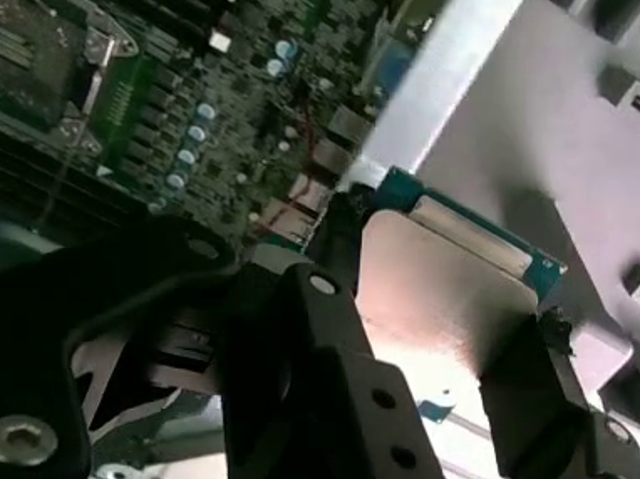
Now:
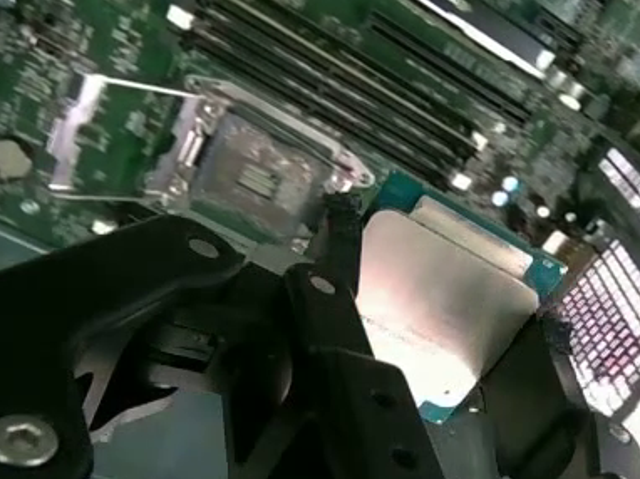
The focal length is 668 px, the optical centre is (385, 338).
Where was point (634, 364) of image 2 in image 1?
hidden
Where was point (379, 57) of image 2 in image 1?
out of view
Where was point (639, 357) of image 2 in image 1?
hidden
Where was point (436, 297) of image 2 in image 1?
moved
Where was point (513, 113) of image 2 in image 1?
out of view
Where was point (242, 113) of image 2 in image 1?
out of view
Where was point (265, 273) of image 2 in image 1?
on the gripper
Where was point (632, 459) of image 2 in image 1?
on the gripper
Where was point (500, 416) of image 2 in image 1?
on the gripper
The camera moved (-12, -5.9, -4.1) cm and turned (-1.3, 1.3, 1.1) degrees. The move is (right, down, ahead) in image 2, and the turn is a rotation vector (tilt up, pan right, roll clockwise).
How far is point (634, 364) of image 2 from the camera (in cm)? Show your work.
Match in image 1: hidden, so can't triangulate
Depth ≈ 27.3 cm
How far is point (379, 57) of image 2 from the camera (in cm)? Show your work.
Match in image 1: out of view, so can't triangulate
Depth ≈ 31.2 cm
